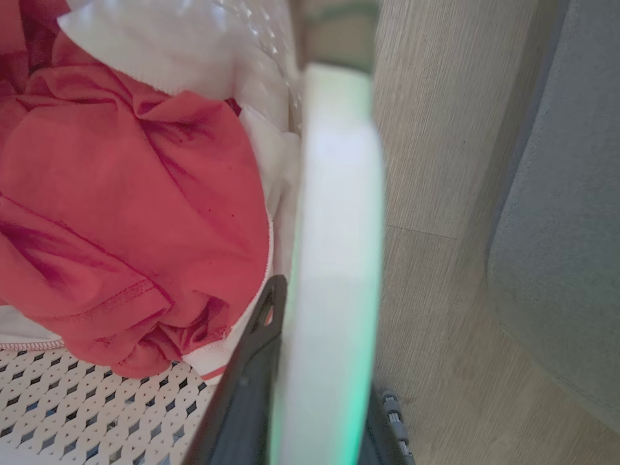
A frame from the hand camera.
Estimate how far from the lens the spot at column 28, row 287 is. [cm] about 16.1cm
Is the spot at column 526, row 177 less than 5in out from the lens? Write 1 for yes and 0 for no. 0
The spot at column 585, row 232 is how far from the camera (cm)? about 20.5cm
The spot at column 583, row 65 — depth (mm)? about 238mm
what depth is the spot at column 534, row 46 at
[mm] about 392mm
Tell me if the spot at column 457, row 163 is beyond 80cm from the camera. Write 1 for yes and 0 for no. 0
